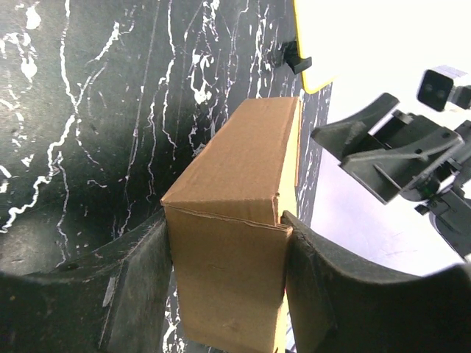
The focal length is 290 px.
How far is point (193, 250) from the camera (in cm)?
12.6
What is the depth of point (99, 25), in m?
0.157
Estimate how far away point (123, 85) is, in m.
0.176
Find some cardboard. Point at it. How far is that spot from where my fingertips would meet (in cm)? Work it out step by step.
Where the fingertips would meet: pixel (226, 215), depth ≈ 14.9 cm
Cardboard: pixel (224, 206), depth ≈ 11.6 cm
Ahead = object depth − fingertip depth = 11.6 − 14.9 = -3.3 cm
Right of the fingertips ≈ 0.0 cm
Down from the fingertips ≈ -0.8 cm
Total distance = √(ahead² + right² + down²) = √((-3.3)² + 0.0² + (-0.8)²) = 3.4 cm
